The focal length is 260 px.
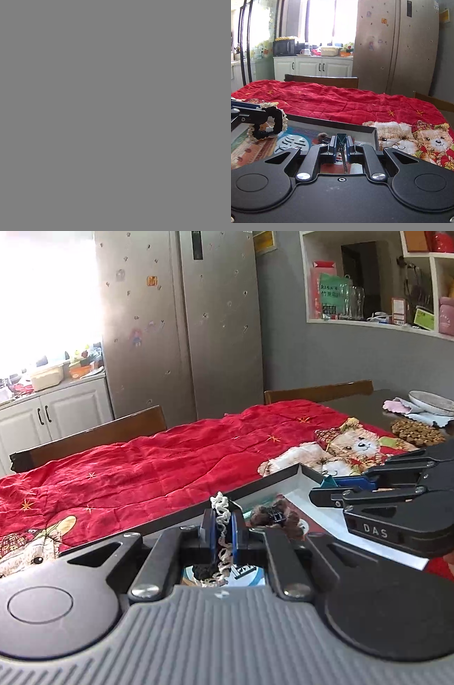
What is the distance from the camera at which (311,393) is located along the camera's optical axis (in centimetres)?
86.8

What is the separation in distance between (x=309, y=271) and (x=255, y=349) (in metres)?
0.595

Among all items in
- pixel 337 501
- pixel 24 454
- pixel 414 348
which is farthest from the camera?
pixel 414 348

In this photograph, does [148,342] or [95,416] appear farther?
[95,416]

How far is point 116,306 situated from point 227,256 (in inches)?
27.25

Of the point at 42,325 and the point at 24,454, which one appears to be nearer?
the point at 24,454

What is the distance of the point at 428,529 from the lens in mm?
103

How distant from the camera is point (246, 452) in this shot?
473 mm

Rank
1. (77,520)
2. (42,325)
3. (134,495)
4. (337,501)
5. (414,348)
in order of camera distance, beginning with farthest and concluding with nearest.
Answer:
1. (42,325)
2. (414,348)
3. (134,495)
4. (77,520)
5. (337,501)

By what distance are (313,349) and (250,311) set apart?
0.455 metres

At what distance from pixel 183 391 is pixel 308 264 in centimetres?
99.7

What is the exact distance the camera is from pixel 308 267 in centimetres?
104.4

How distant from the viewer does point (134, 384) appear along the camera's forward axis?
125.1cm

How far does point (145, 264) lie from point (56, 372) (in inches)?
37.50

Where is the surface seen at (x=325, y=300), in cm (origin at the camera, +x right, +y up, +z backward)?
(48.7, 77.2, -104.0)

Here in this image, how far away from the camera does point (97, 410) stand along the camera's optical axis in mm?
1528

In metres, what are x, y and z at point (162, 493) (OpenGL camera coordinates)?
(-0.095, -0.053, -0.372)

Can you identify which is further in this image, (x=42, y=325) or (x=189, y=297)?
(x=42, y=325)

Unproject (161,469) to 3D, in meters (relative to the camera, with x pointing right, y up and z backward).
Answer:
(-0.110, -0.019, -0.428)

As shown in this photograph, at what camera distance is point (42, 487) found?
1.241 feet

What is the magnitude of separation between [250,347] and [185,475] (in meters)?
1.282

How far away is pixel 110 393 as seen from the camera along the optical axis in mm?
1214

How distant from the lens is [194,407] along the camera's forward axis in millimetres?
1457
